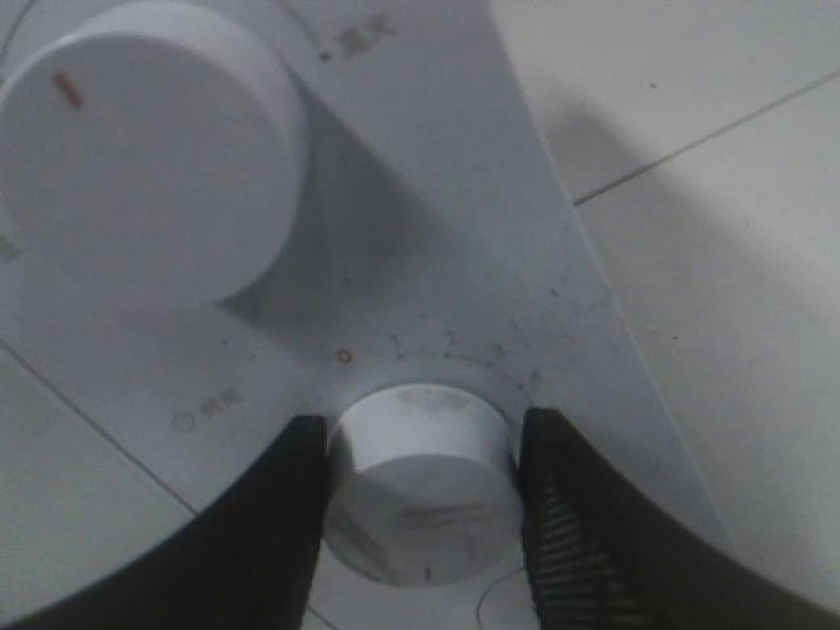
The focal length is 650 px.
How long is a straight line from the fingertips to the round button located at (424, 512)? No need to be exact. That's about 1 cm.
